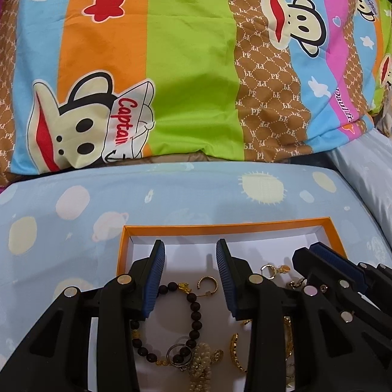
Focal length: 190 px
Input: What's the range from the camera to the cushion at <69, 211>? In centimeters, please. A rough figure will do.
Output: around 18 cm
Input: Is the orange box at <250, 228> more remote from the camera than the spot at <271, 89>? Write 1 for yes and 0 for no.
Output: 0
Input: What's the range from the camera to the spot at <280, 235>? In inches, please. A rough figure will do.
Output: around 7 in
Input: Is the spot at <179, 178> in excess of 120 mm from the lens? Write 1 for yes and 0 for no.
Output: 1
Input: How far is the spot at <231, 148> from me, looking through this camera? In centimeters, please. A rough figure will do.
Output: around 28 cm
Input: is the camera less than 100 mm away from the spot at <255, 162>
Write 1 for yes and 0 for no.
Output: 0
